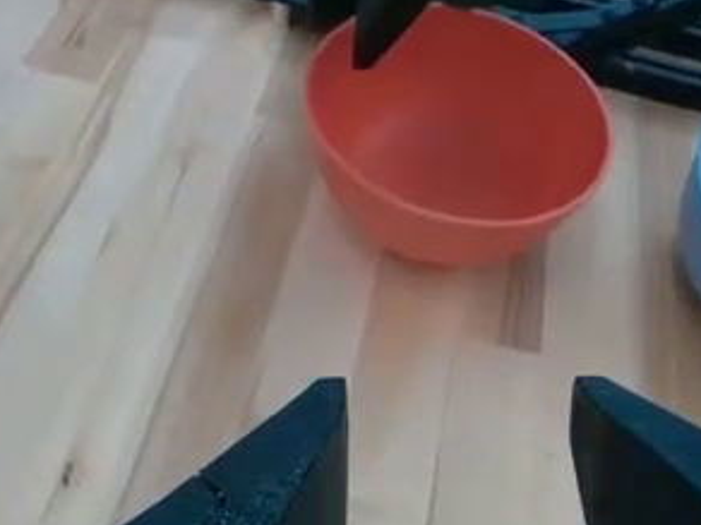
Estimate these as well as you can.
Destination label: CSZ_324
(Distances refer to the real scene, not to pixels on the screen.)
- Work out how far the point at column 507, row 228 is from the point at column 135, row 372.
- ~174 mm
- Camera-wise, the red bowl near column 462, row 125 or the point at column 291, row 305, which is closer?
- The point at column 291, row 305
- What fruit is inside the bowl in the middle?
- There is no fruit in it; the visible inside of the bowl is empty.
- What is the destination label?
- CSZ_324
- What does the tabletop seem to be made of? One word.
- Wood
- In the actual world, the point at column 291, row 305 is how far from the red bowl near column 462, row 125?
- ~144 mm
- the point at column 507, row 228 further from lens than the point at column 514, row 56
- No
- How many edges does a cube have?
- A cube has 12 edges.
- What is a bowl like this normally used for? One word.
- Eating
